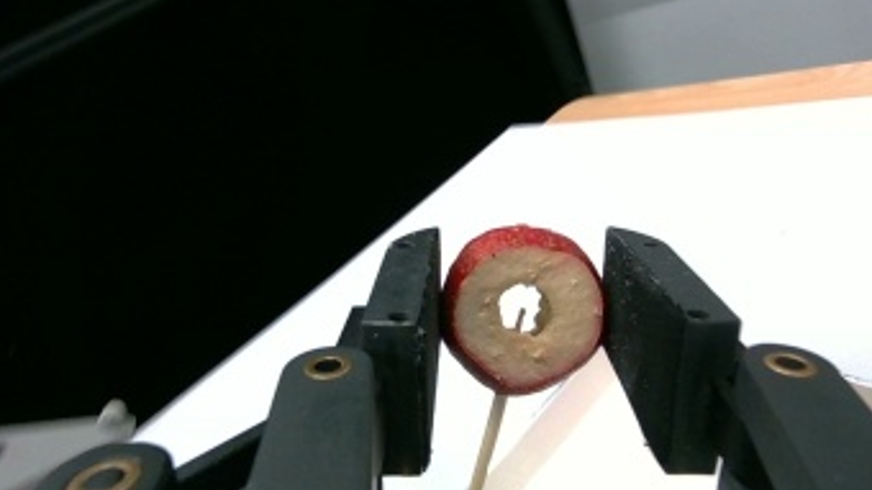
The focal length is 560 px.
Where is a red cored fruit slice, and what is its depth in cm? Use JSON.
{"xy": [516, 360], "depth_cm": 8.2}
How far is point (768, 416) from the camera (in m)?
0.061
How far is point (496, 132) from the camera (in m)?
1.608
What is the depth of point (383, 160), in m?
1.409
